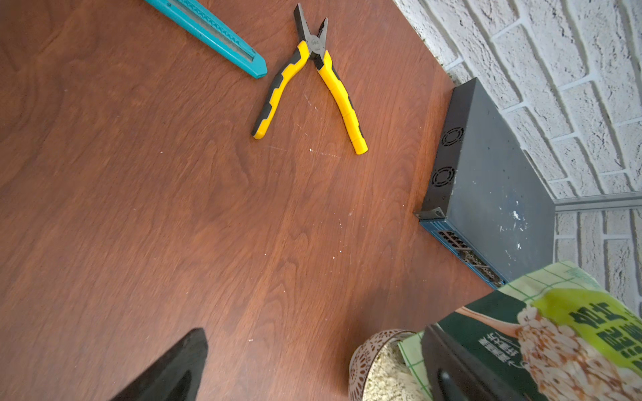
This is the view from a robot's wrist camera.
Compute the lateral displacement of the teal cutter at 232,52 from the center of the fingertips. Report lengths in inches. Best guess: 3.2 in to the left.
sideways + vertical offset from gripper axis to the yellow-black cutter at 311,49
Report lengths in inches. The gripper should go 0.2 in to the left and 4.8 in up.
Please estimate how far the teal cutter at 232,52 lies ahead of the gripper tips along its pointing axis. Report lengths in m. Looks like 0.196 m.
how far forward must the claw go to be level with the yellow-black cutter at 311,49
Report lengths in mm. Around 247 mm forward.
